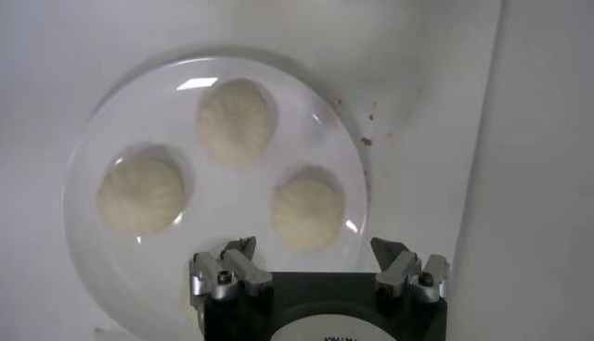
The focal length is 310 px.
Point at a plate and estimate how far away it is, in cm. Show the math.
Position in the image: (131, 269)
Opposite edges: (69, 250), (347, 129)
Size in pixels = √((347 - 69)² + (250 - 129)²) = 303 px
Physical size ≈ 31.8 cm
Depth = focal length · physical size / size in pixels = 310 · 31.8 / 303 = 32.5 cm
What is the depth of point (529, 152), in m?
0.345
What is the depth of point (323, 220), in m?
0.363
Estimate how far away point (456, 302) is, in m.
0.403
